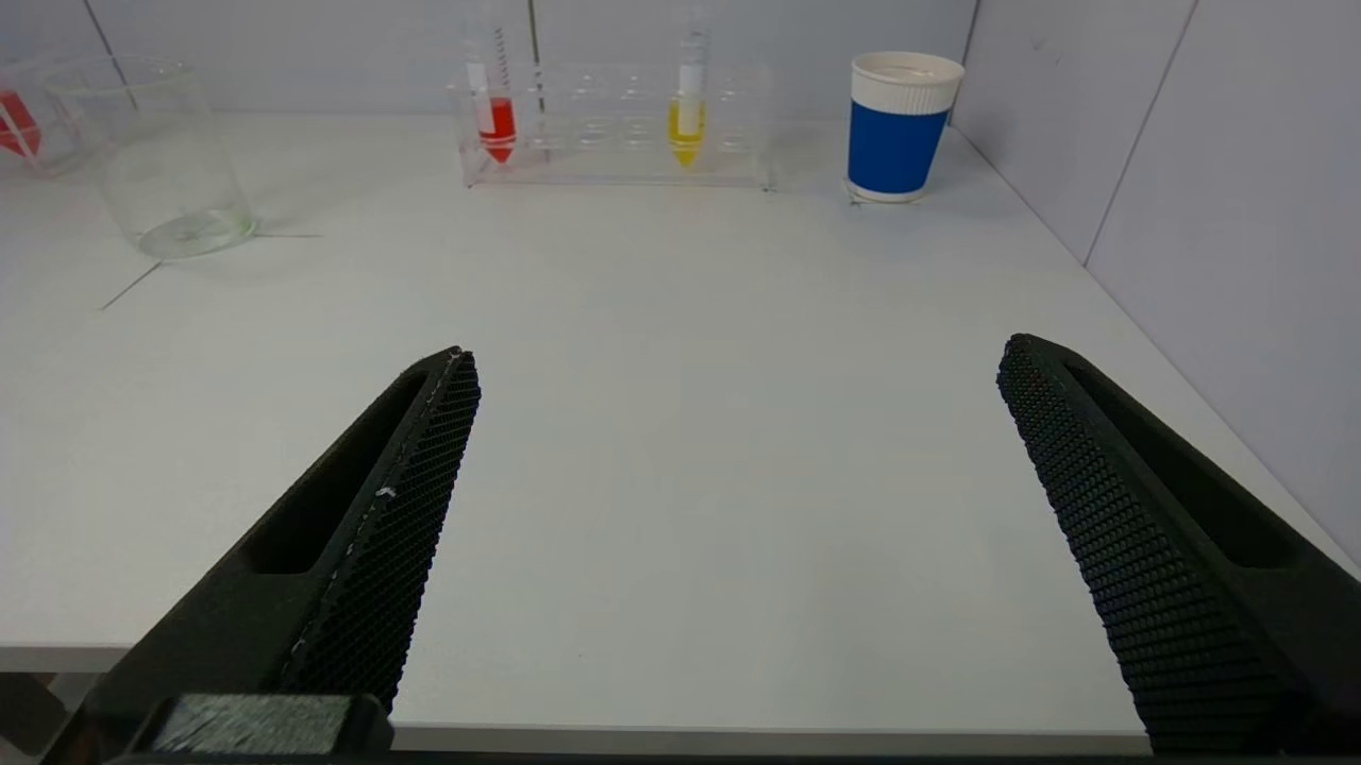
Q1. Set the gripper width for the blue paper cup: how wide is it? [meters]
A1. 0.063 metres

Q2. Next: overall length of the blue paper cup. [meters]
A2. 0.108 metres

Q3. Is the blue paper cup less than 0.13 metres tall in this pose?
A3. yes

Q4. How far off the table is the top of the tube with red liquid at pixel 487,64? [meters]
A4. 0.103 metres

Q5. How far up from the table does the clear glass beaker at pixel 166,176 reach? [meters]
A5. 0.103 metres

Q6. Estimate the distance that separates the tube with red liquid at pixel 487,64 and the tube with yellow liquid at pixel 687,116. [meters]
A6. 0.146 metres

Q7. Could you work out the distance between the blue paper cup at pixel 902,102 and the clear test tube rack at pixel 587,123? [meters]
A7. 0.274 metres

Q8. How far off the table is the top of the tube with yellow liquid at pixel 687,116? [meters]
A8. 0.101 metres

